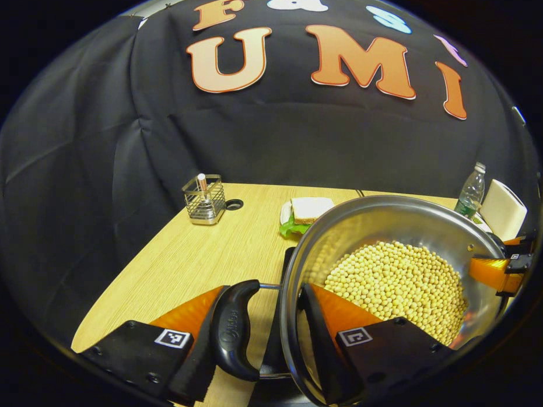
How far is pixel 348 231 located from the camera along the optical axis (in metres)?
0.196

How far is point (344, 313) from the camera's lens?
0.086 metres

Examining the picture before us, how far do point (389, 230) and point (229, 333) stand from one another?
0.761 feet

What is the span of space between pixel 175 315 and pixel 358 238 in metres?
0.208

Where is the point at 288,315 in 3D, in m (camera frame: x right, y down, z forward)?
(0.011, 0.074, 0.090)

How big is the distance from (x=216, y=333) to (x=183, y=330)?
18 mm

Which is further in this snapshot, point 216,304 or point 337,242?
point 337,242

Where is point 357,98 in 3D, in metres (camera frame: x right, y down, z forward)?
(0.281, -0.375, 0.452)

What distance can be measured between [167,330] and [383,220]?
246mm

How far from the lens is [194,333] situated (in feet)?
0.216

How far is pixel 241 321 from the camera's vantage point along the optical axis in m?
0.085

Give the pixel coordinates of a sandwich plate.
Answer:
(309,209)

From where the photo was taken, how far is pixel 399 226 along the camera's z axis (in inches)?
8.21

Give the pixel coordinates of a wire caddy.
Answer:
(203, 199)

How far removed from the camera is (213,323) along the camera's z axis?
79mm

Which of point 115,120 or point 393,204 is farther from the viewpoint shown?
point 115,120

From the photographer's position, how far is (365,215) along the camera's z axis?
19.5 centimetres

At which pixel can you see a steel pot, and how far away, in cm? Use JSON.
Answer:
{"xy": [384, 216], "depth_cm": 20.3}

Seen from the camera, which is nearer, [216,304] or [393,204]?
[216,304]

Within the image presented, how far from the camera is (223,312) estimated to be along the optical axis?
3.51 inches
